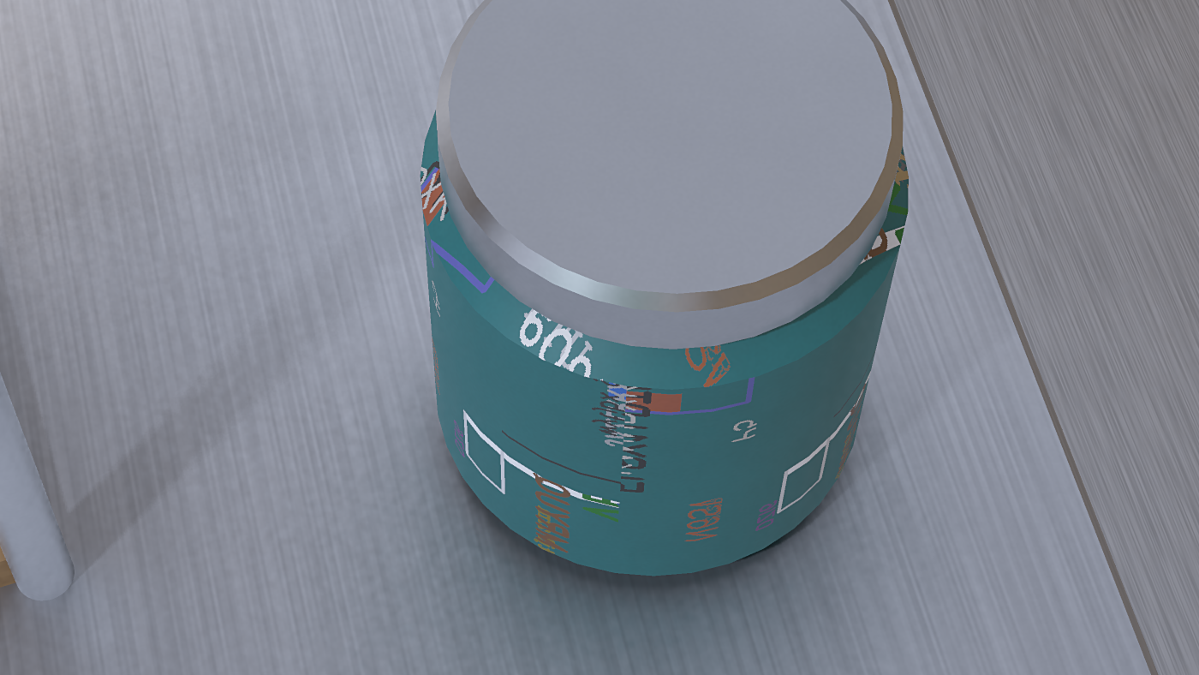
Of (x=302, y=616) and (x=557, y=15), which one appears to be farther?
(x=302, y=616)

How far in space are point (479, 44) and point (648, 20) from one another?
0.027 meters

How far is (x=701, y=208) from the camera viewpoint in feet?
1.234

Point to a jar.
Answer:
[659, 266]

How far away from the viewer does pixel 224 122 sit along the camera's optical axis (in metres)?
0.497

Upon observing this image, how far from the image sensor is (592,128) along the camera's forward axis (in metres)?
0.383

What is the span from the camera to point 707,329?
1.229 feet

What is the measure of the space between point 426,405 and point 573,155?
0.322 ft

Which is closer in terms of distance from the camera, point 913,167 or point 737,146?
point 737,146

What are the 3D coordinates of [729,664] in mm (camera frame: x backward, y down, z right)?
(-440, 58, 23)

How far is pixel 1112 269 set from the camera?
5.059 ft

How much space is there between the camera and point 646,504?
1.371 ft

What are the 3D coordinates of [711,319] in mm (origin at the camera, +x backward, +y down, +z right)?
(-372, -3, 17)

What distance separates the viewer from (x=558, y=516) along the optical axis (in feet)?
1.410

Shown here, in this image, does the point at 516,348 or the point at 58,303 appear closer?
the point at 516,348

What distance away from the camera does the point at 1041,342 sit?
1.514 metres

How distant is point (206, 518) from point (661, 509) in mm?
89

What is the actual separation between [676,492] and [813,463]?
1.11 inches
